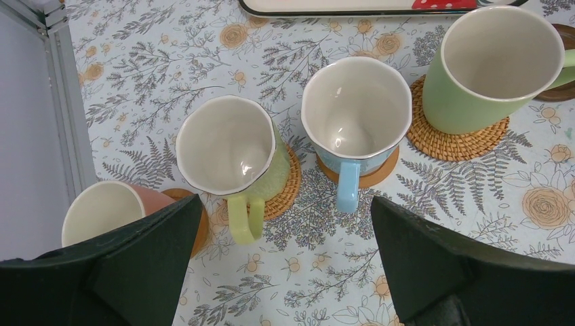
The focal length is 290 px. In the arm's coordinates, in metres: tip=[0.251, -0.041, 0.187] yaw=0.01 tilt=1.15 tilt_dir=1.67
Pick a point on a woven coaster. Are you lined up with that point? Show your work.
Woven coaster: at (448, 147)
Spot straight below the gripper: (318, 226)
Error right in the image ≈ 0.140 m
Error up in the image ≈ 0.080 m
Image right, in the arm's axes = (cos(yaw), sin(yaw)) = (cos(0.01), sin(0.01)) = (1.000, 0.010)
Image up, in the arm's axes = (-sin(yaw), cos(yaw)) = (-0.010, 1.000)
Move = error right × image right + error up × image up = 0.140 × (1.000, 0.010) + 0.080 × (-0.010, 1.000) = (0.139, 0.081) m
Target = tip + move = (0.251, -0.041) + (0.139, 0.081) = (0.390, 0.040) m
Length of the move = √(0.139² + 0.081²) = 0.161 m
Lined up (within 0.02 m)? 0.161 ≥ 0.02, so no
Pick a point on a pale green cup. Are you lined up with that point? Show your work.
Pale green cup: at (502, 58)
Spot straight below the gripper: (318, 226)
Error right in the image ≈ 0.169 m
Error up in the image ≈ 0.135 m
Image right, in the arm's axes = (cos(yaw), sin(yaw)) = (cos(0.01), sin(0.01)) = (1.000, 0.010)
Image up, in the arm's axes = (-sin(yaw), cos(yaw)) = (-0.010, 1.000)
Move = error right × image right + error up × image up = 0.169 × (1.000, 0.010) + 0.135 × (-0.010, 1.000) = (0.168, 0.137) m
Target = tip + move = (0.251, -0.041) + (0.168, 0.137) = (0.419, 0.096) m
Length of the move = √(0.168² + 0.137²) = 0.217 m
Lined up (within 0.02 m)? 0.217 ≥ 0.02, so no
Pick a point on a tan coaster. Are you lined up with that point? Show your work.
Tan coaster: at (370, 180)
Spot straight below the gripper: (318, 226)
Error right in the image ≈ 0.057 m
Error up in the image ≈ 0.047 m
Image right, in the arm's axes = (cos(yaw), sin(yaw)) = (cos(0.01), sin(0.01)) = (1.000, 0.010)
Image up, in the arm's axes = (-sin(yaw), cos(yaw)) = (-0.010, 1.000)
Move = error right × image right + error up × image up = 0.057 × (1.000, 0.010) + 0.047 × (-0.010, 1.000) = (0.057, 0.048) m
Target = tip + move = (0.251, -0.041) + (0.057, 0.048) = (0.308, 0.007) m
Length of the move = √(0.057² + 0.048²) = 0.075 m
Lined up (within 0.02 m)? 0.075 ≥ 0.02, so no
